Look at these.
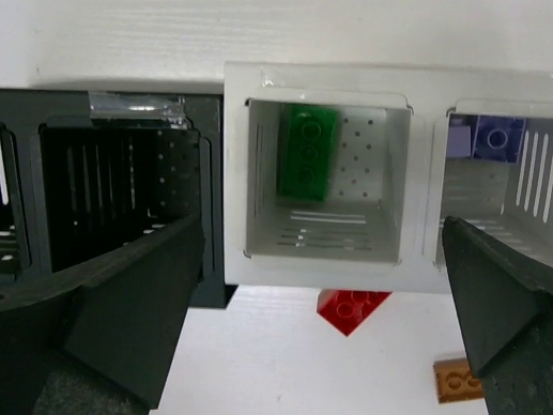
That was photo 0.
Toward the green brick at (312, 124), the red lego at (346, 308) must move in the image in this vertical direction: up.
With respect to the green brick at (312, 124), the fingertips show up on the right side of the frame.
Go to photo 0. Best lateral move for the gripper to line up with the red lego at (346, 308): right.
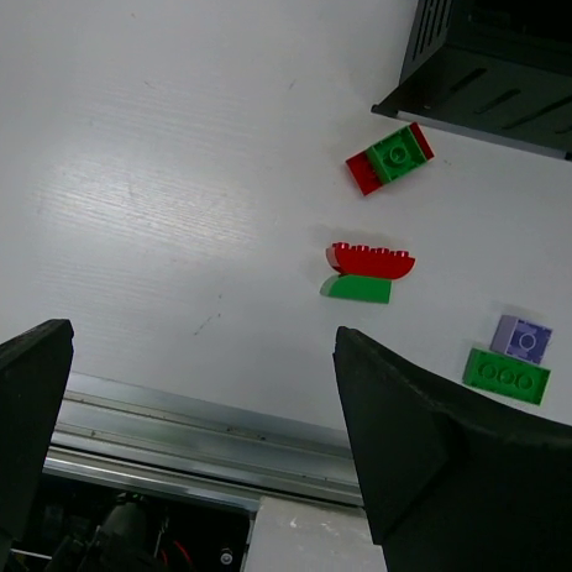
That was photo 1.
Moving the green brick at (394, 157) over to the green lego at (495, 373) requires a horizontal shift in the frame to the right.
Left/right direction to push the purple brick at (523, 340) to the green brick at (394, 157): left.
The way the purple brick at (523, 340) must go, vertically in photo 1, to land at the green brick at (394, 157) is up.
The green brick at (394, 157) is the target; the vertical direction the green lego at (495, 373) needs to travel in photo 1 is up.
